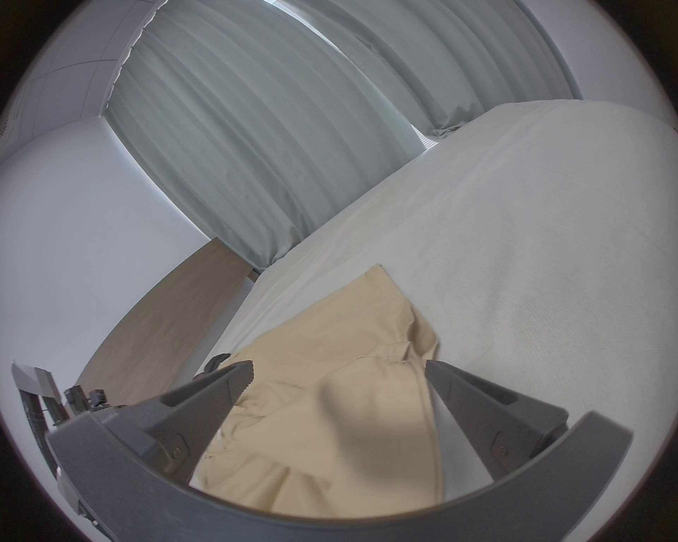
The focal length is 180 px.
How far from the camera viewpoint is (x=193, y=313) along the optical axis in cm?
87.7

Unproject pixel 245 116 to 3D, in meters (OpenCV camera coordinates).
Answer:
(-0.524, -0.881, 0.775)

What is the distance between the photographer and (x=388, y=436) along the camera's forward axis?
94mm

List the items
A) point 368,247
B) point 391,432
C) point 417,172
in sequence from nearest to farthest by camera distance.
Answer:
point 391,432 → point 368,247 → point 417,172

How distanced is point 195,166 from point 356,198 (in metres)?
1.133

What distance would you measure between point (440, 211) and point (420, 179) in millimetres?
289

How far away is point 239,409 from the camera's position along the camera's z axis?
0.847 feet

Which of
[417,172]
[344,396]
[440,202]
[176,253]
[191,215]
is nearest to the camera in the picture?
[344,396]

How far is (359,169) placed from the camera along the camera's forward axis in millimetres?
940

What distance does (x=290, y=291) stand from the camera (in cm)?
58.7

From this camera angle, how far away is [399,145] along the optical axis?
32.80 inches

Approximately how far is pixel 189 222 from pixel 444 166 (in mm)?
1661

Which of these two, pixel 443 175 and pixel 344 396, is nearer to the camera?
pixel 344 396

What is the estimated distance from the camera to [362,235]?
509 mm

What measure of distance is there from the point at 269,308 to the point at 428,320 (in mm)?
544

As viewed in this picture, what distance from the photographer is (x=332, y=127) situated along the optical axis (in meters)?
0.811

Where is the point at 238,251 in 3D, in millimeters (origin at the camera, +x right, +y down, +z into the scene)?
(-763, -152, 1295)

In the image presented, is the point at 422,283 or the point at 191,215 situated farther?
the point at 191,215

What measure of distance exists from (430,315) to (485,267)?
3.32 inches

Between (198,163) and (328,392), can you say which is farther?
(198,163)

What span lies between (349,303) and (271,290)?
23.35 inches

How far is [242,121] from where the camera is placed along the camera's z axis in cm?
79.3

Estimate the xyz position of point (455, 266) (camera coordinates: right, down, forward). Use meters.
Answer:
(0.148, -0.006, 0.208)
